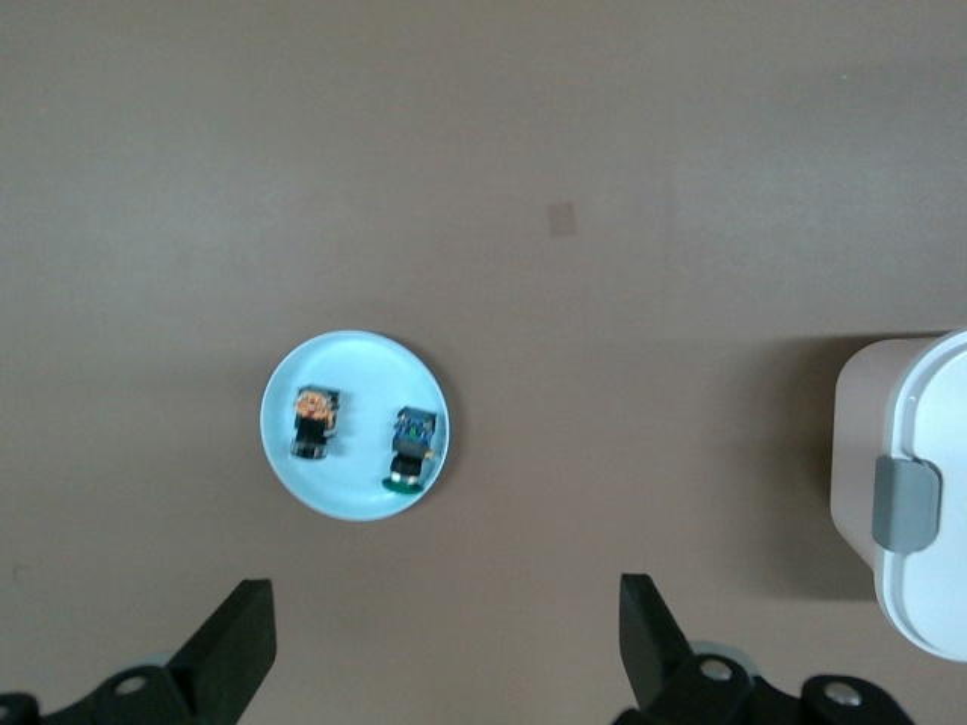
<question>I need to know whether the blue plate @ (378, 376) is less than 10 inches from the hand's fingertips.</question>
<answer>No.</answer>
